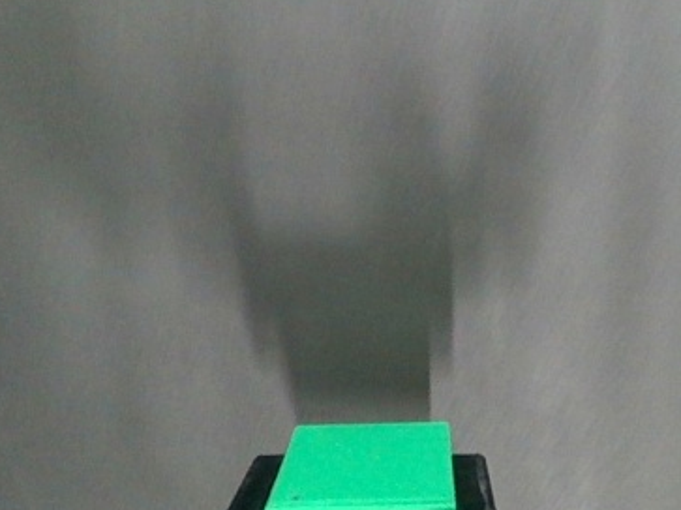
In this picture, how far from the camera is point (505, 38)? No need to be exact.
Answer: 0.15 metres
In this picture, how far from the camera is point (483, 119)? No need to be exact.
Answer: 0.16 metres
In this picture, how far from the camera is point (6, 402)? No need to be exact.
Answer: 0.20 metres
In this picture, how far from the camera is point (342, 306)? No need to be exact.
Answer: 0.18 metres
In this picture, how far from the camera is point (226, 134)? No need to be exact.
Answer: 0.17 metres
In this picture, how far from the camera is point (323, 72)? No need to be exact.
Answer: 0.16 metres
